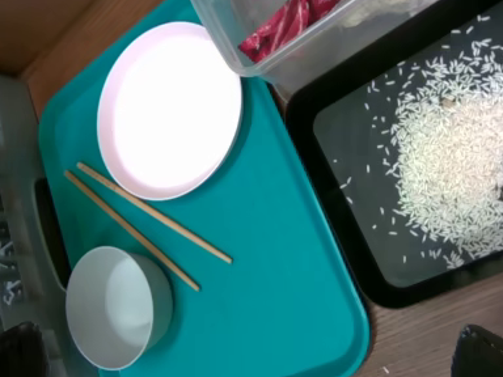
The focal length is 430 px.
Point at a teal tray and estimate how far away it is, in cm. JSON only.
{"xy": [265, 342], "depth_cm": 38.7}
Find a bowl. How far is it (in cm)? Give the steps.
Location: (118, 299)
Endpoints: (100, 366), (133, 255)
Size in pixels = sqrt((133 - 100)^2 + (366 - 255)^2) = 116 px
Real size: about 11.4 cm
Depth = focal length * real size / size in pixels = 430 * 11.4 / 116 = 42.3 cm
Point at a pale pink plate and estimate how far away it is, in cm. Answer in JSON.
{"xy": [170, 98], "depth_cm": 45.5}
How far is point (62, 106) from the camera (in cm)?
53.9
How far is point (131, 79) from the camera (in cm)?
47.8
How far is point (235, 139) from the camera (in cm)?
40.5
